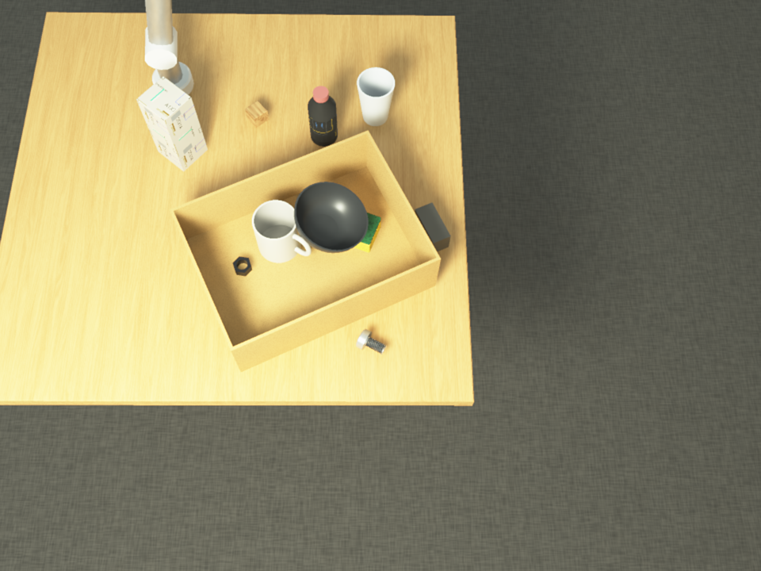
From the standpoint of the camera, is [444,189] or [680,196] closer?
[444,189]

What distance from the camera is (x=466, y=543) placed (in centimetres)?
227.9

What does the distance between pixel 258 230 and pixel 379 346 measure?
1.069ft

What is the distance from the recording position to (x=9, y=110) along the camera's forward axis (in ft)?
9.24

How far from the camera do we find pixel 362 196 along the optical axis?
65.20 inches

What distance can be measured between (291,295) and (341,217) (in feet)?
0.57

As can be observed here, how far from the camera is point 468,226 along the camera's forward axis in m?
2.67

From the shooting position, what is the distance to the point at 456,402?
1.50m

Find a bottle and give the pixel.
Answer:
[323, 117]

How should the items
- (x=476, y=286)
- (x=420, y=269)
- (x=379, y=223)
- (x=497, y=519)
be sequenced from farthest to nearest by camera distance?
(x=476, y=286) > (x=497, y=519) > (x=379, y=223) > (x=420, y=269)

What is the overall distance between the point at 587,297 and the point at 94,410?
4.989 ft

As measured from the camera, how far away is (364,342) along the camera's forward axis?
150.0 centimetres

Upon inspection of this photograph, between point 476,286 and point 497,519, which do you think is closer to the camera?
point 497,519

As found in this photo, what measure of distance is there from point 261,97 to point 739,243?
1693 mm

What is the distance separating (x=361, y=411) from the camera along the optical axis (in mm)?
2422

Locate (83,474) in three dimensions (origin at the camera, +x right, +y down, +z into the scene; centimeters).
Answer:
(-83.7, 53.3, 233.6)

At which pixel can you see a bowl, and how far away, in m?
[330,217], 1.568 m

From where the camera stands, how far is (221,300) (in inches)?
61.50

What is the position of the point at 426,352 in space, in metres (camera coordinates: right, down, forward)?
(0.086, 0.124, 1.531)
